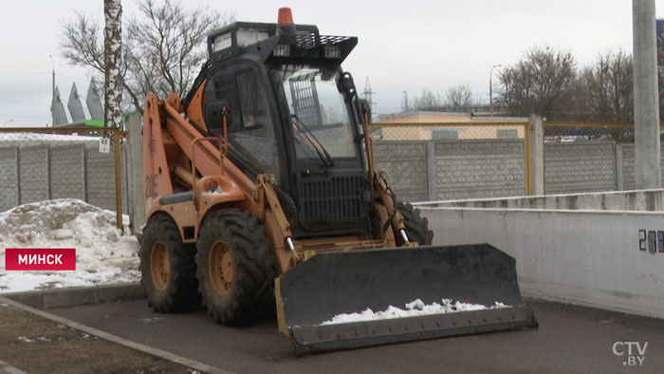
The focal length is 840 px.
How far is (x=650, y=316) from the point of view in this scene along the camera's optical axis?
877 centimetres

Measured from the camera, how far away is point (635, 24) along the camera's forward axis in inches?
555

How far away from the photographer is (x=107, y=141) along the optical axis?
1541 centimetres

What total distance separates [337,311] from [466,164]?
1031 cm

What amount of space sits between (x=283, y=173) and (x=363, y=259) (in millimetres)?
1377

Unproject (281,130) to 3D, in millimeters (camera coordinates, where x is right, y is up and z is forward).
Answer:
(-527, 586, 8773)

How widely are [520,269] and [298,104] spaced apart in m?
3.59

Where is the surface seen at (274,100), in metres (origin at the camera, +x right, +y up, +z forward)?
(-0.60, 0.91, 8.89)

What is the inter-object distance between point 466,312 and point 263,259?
202 cm

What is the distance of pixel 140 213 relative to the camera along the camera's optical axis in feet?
48.2

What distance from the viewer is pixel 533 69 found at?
63719mm

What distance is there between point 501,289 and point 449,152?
9.13m

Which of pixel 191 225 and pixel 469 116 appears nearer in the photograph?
pixel 191 225

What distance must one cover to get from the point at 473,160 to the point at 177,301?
372 inches

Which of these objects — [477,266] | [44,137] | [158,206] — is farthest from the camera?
[44,137]

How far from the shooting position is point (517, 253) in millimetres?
10516

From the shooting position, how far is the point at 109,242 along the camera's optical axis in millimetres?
14320

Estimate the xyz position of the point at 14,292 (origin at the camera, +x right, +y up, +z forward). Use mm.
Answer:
(-3960, -1320, 10539)

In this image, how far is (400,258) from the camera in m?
8.09

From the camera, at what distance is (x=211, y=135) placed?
9977 mm

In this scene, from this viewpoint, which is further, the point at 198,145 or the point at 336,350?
the point at 198,145

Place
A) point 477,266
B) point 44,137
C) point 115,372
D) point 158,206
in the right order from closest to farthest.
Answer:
point 115,372
point 477,266
point 158,206
point 44,137

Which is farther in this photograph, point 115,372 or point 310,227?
point 310,227
